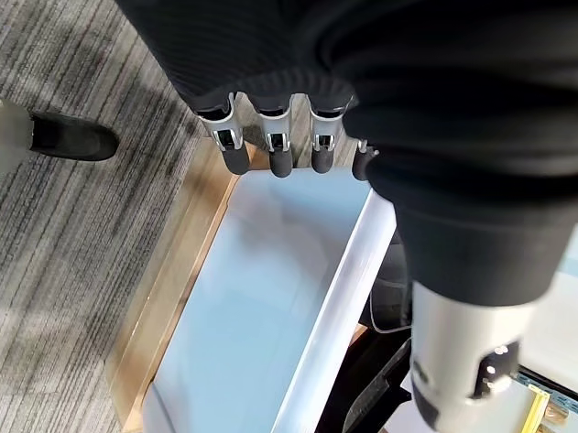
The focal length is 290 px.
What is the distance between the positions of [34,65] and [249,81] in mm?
581

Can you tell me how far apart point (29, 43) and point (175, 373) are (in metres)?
0.54

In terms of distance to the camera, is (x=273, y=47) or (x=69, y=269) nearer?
(x=273, y=47)

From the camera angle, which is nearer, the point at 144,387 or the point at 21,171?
the point at 144,387

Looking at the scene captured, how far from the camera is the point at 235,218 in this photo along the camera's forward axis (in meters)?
0.40

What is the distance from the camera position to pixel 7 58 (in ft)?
1.47

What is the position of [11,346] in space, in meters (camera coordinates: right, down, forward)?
(-0.482, 0.226, 0.493)

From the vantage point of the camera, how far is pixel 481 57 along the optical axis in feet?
0.14

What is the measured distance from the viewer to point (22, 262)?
0.49 metres

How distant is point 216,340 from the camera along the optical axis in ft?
1.06

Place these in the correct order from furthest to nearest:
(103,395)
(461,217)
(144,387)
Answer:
(103,395) → (144,387) → (461,217)

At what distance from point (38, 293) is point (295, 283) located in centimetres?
51.7

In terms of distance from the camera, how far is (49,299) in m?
0.51

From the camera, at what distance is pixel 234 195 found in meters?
0.43

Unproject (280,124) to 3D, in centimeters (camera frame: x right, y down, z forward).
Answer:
(-0.4, -4.7, 15.1)

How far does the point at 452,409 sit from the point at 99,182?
60.9 centimetres

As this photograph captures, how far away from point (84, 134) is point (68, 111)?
4.9 cm

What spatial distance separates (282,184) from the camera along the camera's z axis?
33.5 centimetres

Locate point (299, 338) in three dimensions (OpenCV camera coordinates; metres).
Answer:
(0.008, 0.097, 0.222)

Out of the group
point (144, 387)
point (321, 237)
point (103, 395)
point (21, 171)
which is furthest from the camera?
point (103, 395)

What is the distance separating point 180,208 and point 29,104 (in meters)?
0.27

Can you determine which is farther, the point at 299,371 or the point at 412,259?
the point at 299,371

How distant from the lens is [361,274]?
193 mm
